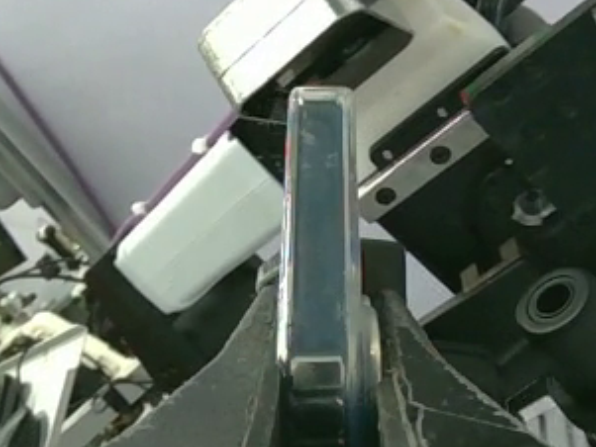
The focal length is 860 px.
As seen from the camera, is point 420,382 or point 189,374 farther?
point 189,374

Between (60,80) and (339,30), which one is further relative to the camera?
(60,80)

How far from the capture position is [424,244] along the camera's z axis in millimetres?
263

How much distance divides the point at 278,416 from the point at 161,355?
457mm

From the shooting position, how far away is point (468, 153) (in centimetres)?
24.8

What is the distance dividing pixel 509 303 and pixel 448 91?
0.068m

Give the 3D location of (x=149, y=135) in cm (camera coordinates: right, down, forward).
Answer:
(-14.7, -8.8, 86.2)

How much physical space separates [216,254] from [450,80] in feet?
0.880

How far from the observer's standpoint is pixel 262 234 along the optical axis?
0.456 m

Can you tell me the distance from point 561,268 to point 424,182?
5.1cm

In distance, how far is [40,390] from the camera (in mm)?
791

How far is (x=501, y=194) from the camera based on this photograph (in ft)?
0.832

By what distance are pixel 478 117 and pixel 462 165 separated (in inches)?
1.07

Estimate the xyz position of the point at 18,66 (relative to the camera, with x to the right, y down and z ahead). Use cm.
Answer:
(-27.4, -15.6, 85.7)

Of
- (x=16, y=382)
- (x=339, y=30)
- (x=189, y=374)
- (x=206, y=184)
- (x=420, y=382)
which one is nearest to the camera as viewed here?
(x=420, y=382)

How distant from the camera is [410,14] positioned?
0.722 feet

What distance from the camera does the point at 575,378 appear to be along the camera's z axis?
0.255 meters

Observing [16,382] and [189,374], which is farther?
[16,382]

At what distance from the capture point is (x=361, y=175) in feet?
0.840

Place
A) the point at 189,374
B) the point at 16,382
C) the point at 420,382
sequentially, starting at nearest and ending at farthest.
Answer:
the point at 420,382
the point at 189,374
the point at 16,382

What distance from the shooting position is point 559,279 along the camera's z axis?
249mm

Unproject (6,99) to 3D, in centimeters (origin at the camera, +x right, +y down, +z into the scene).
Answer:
(-29.0, -12.5, 87.1)

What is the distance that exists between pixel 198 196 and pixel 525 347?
0.234m
